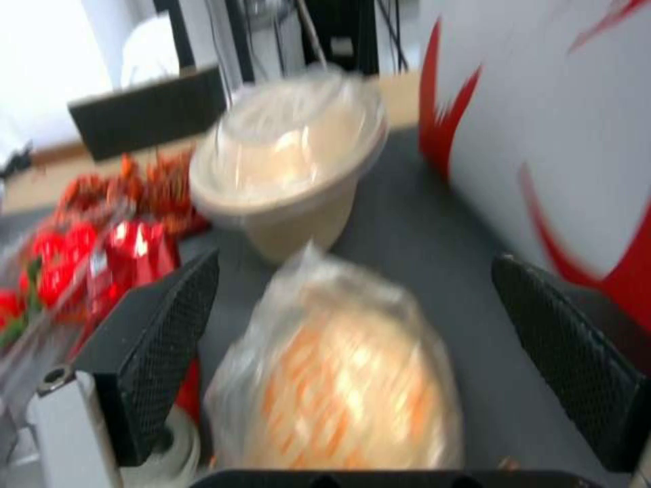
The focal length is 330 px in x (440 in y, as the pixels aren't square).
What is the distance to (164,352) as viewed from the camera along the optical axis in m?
0.085

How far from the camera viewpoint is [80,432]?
0.205ft

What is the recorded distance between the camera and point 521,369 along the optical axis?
0.489 ft

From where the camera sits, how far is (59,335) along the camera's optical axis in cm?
21.2

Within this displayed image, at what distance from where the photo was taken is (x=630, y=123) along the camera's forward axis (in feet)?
0.378

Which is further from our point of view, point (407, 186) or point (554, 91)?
point (407, 186)

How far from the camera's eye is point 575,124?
136 millimetres

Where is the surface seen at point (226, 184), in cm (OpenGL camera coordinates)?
(-6.3, 2.8, -20.7)

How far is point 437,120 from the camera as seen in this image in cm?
25.5

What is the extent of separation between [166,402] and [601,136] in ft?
0.544

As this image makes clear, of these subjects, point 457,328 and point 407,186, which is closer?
point 457,328

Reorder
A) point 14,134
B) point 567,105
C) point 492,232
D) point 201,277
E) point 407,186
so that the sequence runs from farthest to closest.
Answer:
point 14,134
point 407,186
point 492,232
point 567,105
point 201,277

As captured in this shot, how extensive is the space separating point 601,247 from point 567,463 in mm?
67

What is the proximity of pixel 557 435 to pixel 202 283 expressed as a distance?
14.1 cm

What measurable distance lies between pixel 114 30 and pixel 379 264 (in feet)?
2.340

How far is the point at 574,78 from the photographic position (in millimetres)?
132

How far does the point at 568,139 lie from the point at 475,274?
7.3 cm

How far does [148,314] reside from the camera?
0.281 ft

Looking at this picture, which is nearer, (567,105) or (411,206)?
(567,105)

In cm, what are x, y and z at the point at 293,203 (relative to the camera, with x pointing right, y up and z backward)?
(-2.0, 1.7, -18.9)

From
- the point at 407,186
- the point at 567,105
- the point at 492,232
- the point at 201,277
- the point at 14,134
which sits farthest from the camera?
the point at 14,134

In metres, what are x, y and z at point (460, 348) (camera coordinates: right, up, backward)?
(0.066, -0.039, -0.163)

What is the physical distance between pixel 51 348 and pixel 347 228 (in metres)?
0.204
